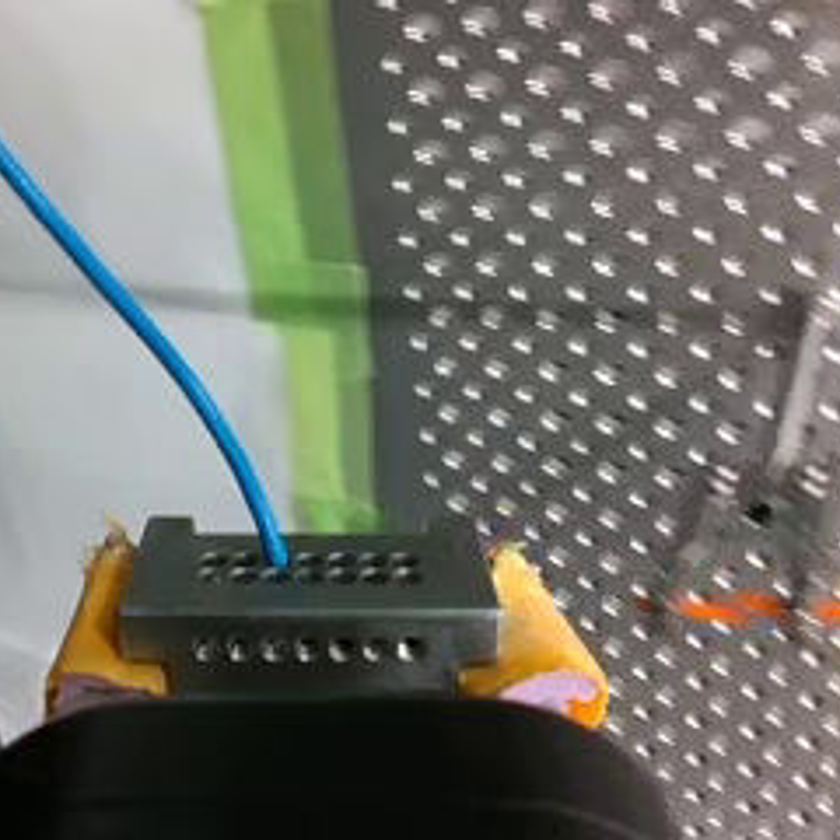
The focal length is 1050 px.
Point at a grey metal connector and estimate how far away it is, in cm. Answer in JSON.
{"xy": [309, 586], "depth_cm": 11.7}
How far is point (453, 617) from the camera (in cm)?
11.3
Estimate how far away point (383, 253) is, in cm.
38.9
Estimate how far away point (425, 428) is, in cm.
41.6
